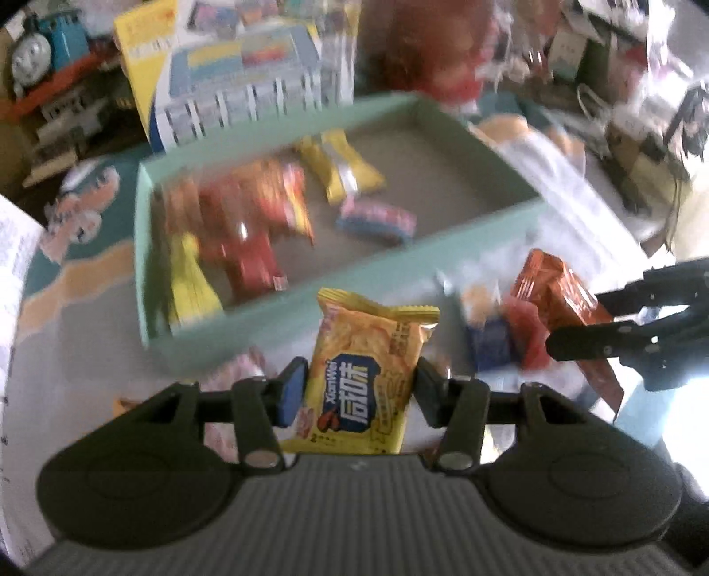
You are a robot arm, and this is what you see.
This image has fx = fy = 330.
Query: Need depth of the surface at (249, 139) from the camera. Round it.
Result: 14 in
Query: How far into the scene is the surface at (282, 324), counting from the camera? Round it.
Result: 9 in
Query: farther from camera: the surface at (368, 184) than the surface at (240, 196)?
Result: Yes
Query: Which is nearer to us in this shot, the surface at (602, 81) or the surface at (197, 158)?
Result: The surface at (197, 158)
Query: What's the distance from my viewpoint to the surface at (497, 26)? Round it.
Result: 15 in
